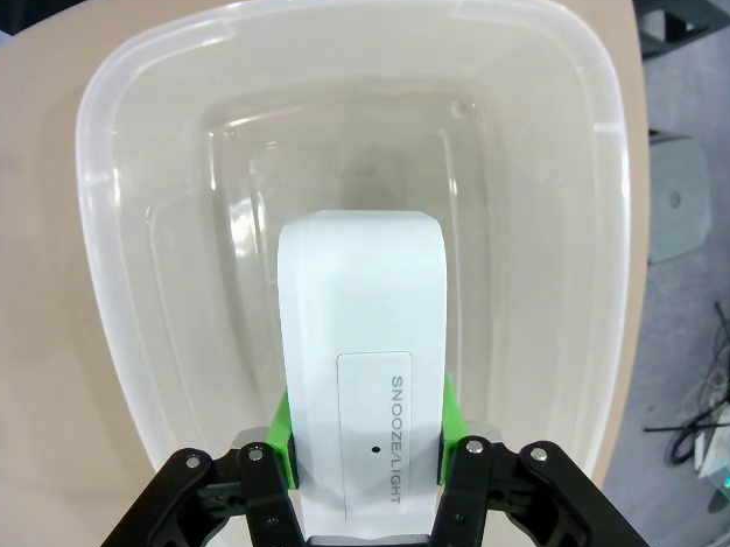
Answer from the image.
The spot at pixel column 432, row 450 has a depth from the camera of 12cm.
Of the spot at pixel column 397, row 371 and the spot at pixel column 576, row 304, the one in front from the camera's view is the spot at pixel column 397, row 371.
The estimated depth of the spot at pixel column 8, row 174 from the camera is 22cm.
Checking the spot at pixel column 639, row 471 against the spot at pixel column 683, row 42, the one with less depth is the spot at pixel column 683, row 42.
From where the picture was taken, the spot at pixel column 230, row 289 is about 25cm away.
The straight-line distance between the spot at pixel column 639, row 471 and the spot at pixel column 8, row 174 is 225cm.
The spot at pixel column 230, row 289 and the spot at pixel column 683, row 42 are 134cm apart.
